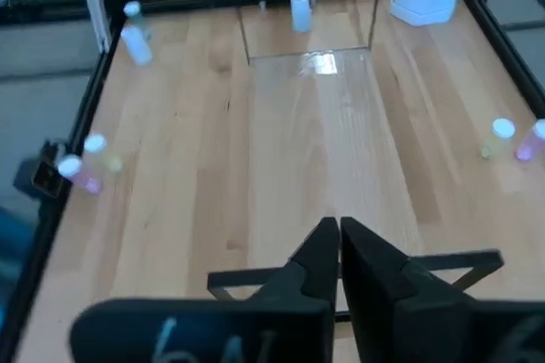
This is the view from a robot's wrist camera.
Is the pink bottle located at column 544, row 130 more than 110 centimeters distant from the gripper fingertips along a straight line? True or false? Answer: False.
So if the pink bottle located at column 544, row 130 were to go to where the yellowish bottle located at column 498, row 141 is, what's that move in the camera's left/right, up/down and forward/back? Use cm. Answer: left by 5.0; down by 1.2; forward by 1.8
